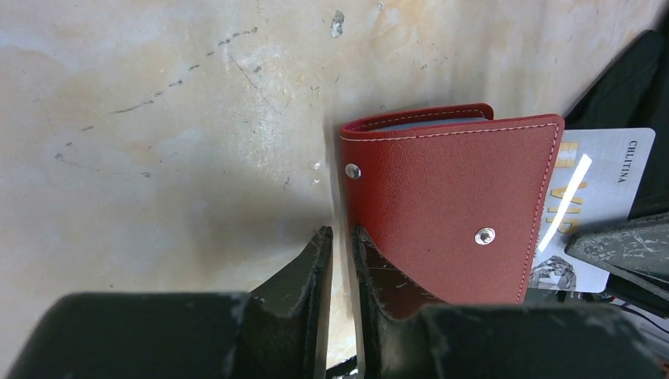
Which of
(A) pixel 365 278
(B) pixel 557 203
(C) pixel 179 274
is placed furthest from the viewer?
(B) pixel 557 203

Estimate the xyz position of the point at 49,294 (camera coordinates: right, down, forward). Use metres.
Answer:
(-0.084, 0.031, 0.103)

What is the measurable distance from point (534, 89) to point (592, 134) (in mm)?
95

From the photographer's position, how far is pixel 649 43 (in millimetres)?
264

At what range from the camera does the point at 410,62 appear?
151 millimetres

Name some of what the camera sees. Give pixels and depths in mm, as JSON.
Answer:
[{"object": "pale credit card", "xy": [592, 199], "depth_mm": 141}]

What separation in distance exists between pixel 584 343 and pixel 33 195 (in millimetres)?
122

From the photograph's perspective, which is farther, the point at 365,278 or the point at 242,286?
the point at 242,286

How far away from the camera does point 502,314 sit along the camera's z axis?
0.033 m

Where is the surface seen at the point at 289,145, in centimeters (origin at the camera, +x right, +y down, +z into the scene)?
(-1.7, -1.7, 13.1)

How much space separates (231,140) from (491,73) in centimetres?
14.3

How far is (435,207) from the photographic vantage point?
0.458 feet

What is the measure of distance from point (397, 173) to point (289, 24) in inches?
2.56

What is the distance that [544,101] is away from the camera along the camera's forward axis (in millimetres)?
221

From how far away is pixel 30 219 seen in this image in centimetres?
9.5

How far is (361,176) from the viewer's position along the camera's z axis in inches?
5.36

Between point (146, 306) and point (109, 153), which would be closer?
point (146, 306)

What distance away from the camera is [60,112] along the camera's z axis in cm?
9.2
